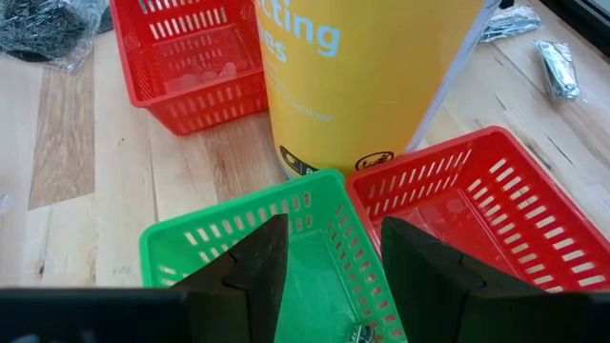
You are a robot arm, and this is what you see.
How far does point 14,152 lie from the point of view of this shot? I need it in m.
0.248
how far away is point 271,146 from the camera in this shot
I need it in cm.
25.5
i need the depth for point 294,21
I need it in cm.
11.3
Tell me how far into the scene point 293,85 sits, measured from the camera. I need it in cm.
14.3
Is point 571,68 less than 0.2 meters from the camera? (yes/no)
No
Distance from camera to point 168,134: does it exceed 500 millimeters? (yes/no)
No
